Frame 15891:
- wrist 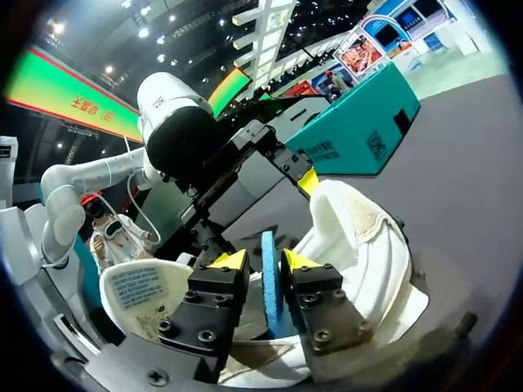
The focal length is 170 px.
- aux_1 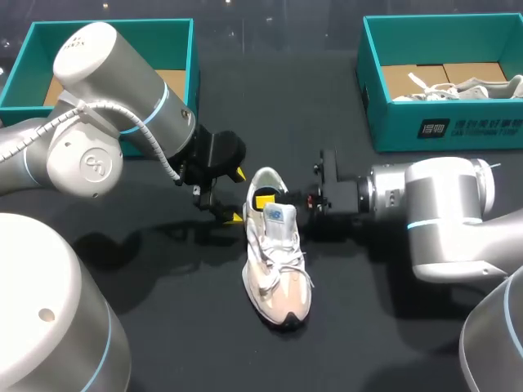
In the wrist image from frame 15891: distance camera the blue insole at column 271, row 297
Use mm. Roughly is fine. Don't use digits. Seventy-eight millimetres
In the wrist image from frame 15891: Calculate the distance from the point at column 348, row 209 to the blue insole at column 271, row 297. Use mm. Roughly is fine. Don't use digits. Sixty-one millimetres
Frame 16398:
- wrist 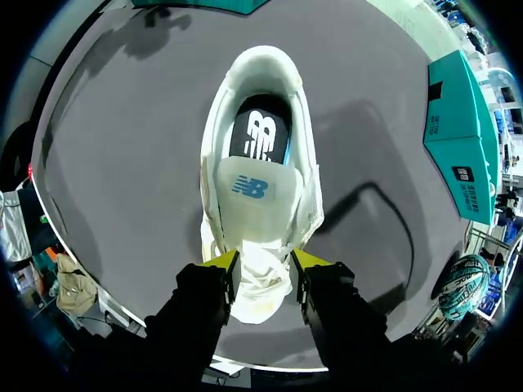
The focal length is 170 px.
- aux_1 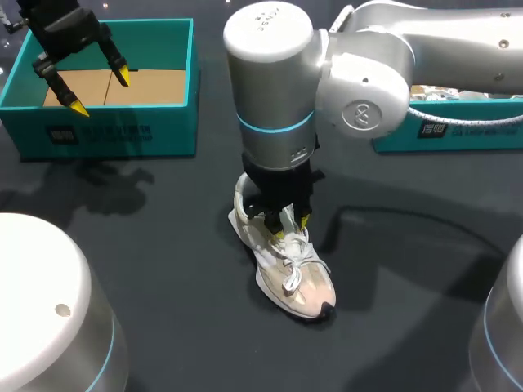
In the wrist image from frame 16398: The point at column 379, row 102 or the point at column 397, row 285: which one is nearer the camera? The point at column 379, row 102
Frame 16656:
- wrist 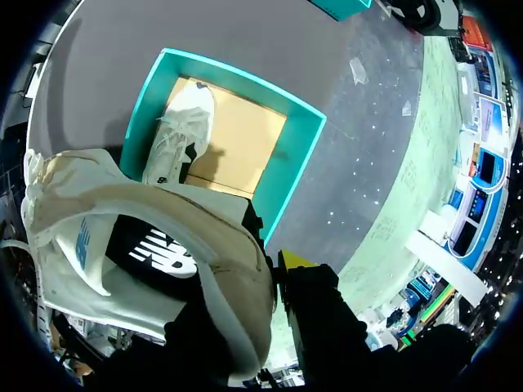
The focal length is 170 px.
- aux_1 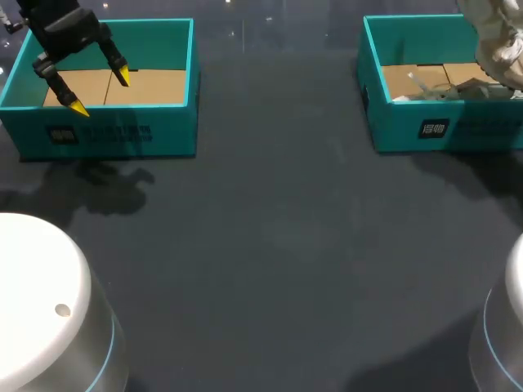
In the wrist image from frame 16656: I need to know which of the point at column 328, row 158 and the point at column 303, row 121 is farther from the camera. The point at column 328, row 158
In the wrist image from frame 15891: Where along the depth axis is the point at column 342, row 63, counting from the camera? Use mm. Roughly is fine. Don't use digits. Five thousand five hundred thirty-three millimetres
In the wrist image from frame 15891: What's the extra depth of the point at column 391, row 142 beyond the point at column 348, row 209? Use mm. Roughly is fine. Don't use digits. One hundred eighty-four millimetres
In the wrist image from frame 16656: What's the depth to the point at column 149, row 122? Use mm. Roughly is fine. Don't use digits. Two hundred fifty-eight millimetres
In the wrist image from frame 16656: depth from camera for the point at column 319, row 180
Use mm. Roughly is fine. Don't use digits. One thousand four hundred forty-six millimetres
